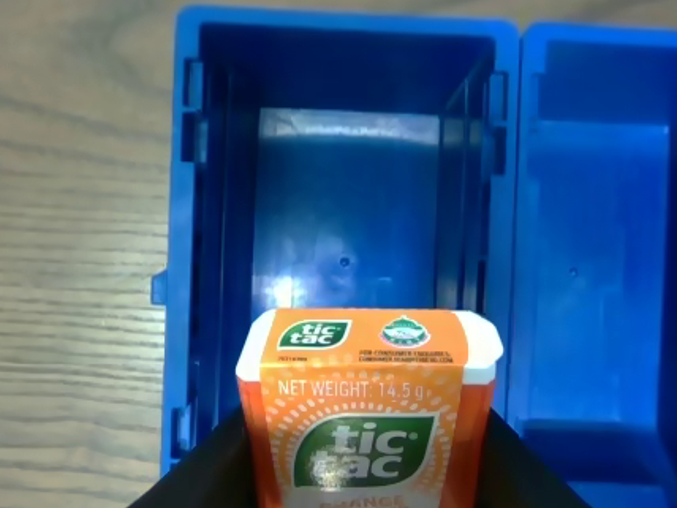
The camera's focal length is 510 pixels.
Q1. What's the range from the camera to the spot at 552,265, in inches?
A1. It's about 8.8 in away.

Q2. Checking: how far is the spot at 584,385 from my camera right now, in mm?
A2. Around 224 mm.

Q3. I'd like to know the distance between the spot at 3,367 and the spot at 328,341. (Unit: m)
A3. About 0.221 m, straight-line.

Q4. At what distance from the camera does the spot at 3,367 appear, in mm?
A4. Close to 233 mm.

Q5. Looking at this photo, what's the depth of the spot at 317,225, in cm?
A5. Approximately 22.5 cm.

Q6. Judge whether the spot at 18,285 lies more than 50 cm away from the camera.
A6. No

